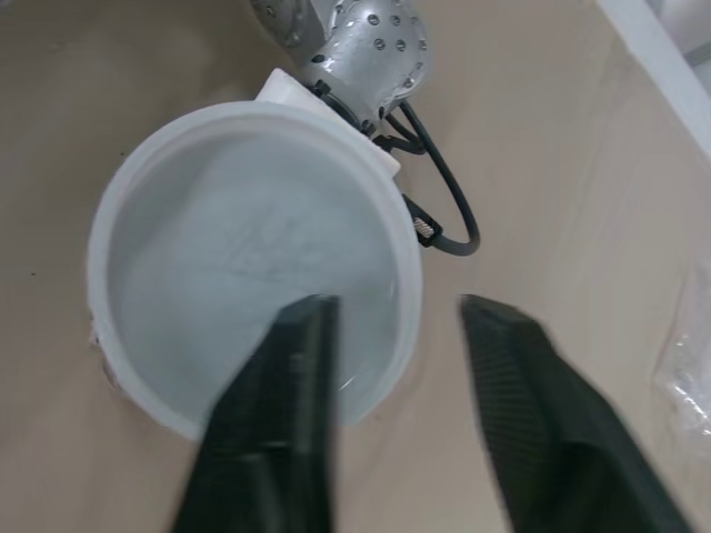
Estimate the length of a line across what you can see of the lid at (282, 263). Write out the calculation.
Physical size: about 7.0 cm
Edges: (87, 282), (418, 251)
Apparent size = sqrt((418 - 87)^2 + (282 - 251)^2) = 332 px
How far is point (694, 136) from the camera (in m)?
0.546
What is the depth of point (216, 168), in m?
0.095
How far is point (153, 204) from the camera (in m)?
0.091
